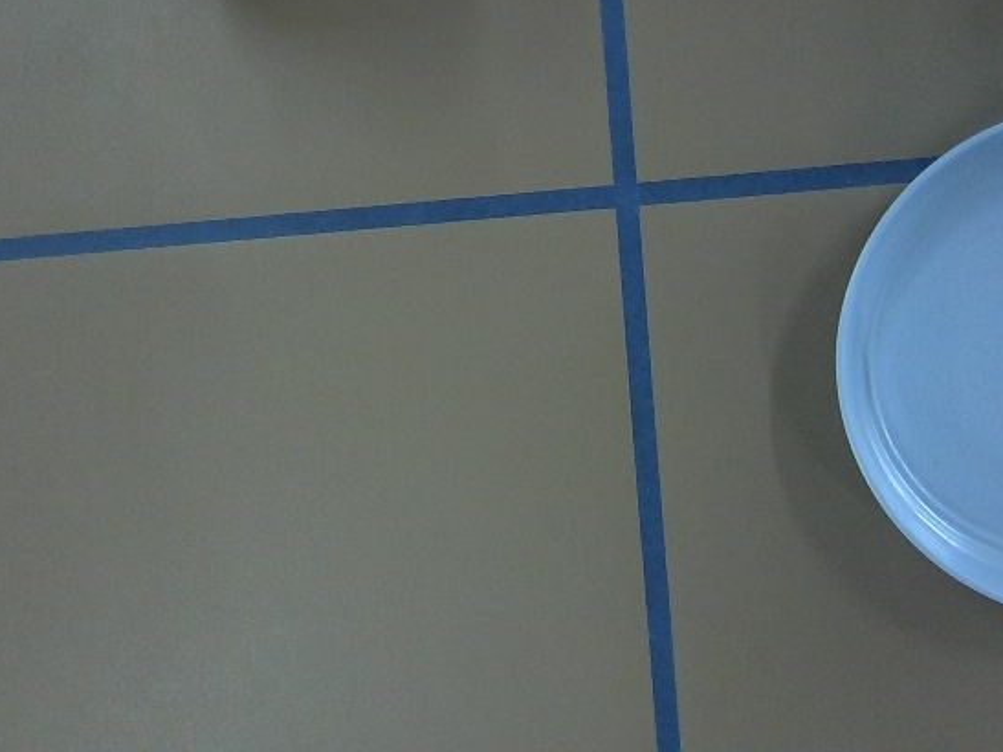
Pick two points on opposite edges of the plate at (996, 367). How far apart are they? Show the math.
Physical size ≈ 17.8 cm
Opposite edges: (970, 138), (970, 587)
Apparent size = 587 - 138 = 449 px
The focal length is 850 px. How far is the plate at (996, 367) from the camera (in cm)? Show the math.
Distance from the camera = focal length * physical size / apparent size = 850 * 17.8 / 449 = 33.7 cm
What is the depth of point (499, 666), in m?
0.37
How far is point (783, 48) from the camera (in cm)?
35.9
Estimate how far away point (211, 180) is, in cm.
38.0
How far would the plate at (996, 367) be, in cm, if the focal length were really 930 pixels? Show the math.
Distance from the camera = focal length * physical size / apparent size = 930 * 17.8 / 449 = 36.9 cm
